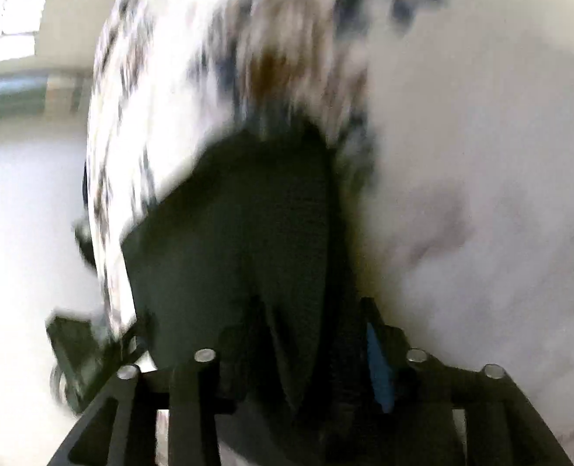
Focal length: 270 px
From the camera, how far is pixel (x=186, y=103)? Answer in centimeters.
about 19.9 centimeters
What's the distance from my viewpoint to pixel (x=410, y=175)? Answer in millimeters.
about 95 millimeters
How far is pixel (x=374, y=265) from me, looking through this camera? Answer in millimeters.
about 111 millimeters
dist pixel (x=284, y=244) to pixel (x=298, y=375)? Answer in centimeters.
about 6.0 centimeters
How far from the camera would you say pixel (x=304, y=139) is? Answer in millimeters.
about 121 millimeters
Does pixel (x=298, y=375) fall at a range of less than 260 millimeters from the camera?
yes
